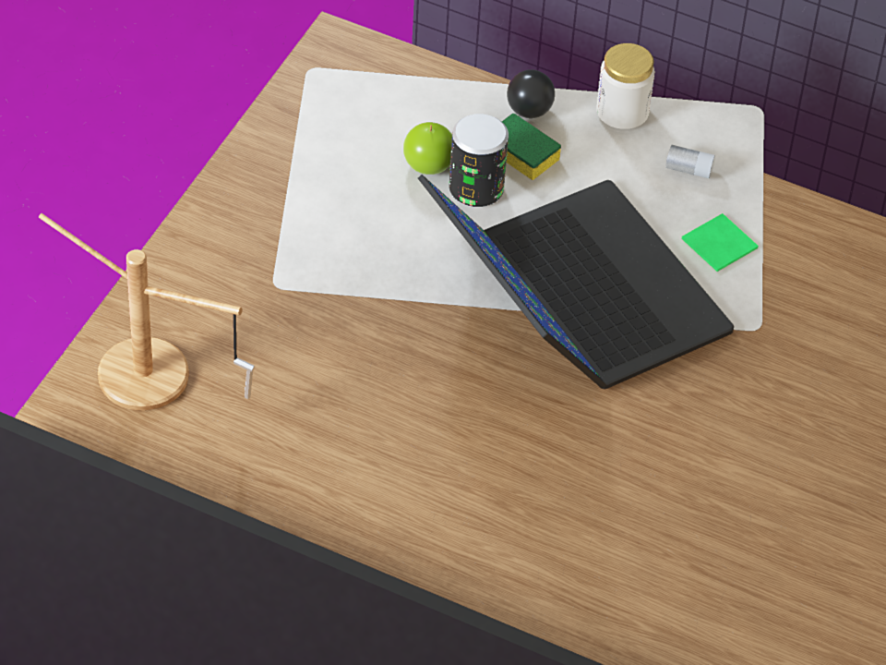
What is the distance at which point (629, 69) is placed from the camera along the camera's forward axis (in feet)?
12.41

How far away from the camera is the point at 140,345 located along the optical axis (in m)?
3.47

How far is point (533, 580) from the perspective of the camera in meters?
3.35

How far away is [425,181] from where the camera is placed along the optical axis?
354.4cm

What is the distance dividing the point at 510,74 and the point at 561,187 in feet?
2.19

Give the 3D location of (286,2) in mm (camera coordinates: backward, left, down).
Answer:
(-5006, 279, -589)

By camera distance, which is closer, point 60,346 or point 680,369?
point 680,369

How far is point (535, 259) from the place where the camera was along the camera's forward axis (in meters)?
3.67

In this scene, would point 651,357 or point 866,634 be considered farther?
point 651,357

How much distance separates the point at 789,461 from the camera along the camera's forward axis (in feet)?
11.45

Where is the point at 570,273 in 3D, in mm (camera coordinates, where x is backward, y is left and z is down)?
(-3658, -167, -77)

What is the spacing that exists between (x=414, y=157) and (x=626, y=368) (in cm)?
43.0

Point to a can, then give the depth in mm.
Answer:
(478, 160), 3671 mm

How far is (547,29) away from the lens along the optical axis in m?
4.30

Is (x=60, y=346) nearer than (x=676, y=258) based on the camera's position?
No

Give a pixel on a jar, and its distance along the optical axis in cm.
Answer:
(626, 86), 378.6 cm

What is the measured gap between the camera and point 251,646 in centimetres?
342.2

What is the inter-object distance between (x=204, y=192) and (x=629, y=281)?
1.909ft

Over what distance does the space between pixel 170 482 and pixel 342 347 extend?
0.30 m
